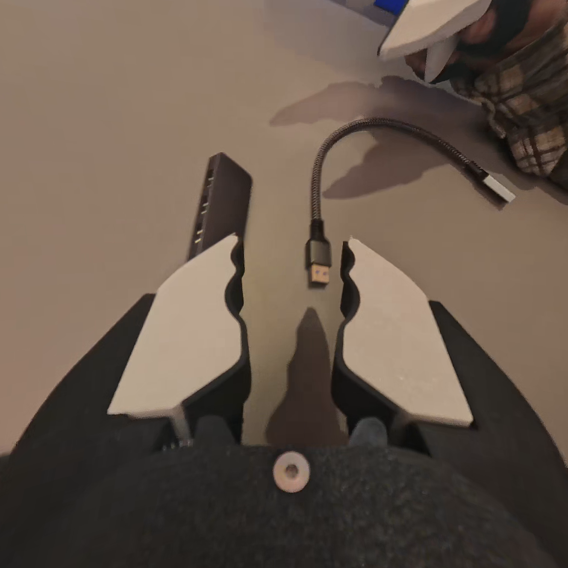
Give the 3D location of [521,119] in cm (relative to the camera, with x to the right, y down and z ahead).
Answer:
(19.7, -13.7, 23.5)

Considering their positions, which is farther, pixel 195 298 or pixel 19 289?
pixel 19 289

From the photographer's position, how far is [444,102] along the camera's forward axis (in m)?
0.282

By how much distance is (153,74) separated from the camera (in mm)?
232

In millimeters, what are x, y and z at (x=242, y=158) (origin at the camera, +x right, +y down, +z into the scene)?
(-31, -95, 223)

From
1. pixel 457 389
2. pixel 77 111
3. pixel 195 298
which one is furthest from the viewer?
pixel 77 111

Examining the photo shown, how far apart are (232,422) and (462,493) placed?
0.139 m

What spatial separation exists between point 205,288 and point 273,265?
10.9 cm

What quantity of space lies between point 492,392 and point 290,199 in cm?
18.0

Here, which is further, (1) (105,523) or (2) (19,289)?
(2) (19,289)

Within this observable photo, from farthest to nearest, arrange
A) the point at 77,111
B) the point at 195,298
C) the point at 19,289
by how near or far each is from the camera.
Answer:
1. the point at 77,111
2. the point at 19,289
3. the point at 195,298

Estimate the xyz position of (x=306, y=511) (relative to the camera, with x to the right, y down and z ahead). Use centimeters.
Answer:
(0.3, 3.4, 4.8)

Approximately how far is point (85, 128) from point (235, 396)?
0.228 metres

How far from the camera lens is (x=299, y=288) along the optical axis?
200 mm

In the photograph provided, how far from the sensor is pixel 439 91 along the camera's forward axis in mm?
285

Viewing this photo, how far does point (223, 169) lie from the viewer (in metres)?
0.189

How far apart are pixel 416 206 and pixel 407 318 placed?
0.183 m

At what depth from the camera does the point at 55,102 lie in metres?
0.210

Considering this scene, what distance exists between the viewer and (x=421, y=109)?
0.273m

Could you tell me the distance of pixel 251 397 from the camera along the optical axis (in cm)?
17.7

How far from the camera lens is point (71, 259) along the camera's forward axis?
18.2 centimetres

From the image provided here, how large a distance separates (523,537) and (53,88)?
31.5 centimetres

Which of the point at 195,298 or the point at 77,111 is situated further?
the point at 77,111
